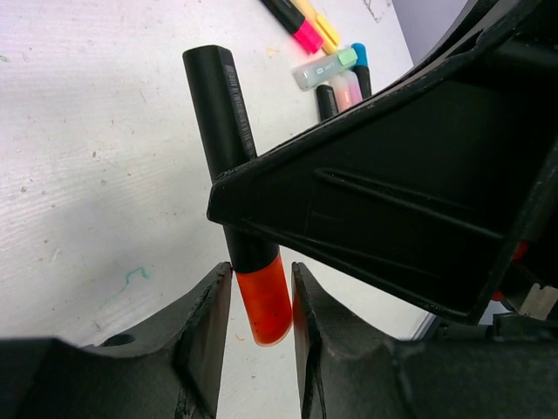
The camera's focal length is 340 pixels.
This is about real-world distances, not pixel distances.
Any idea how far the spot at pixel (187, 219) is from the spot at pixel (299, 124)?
16.6 cm.
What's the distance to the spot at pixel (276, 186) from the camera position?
9.5 cm.
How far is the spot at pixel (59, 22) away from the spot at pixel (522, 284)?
27.9 cm.
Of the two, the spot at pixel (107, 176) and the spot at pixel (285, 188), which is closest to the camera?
The spot at pixel (285, 188).
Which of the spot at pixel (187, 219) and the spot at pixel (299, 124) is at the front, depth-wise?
The spot at pixel (187, 219).
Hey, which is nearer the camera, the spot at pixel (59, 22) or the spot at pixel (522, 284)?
The spot at pixel (522, 284).
